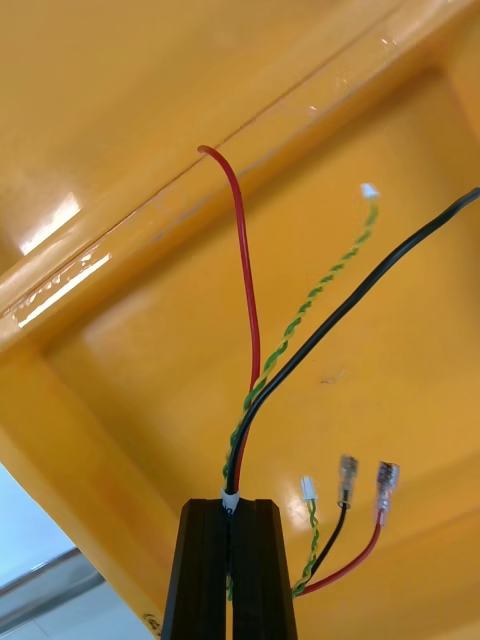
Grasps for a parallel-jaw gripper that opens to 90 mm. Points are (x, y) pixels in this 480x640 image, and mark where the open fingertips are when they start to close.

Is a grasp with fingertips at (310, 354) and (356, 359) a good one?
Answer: No

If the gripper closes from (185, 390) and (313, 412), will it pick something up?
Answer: Yes

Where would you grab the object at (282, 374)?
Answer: [[266, 451], [275, 367]]

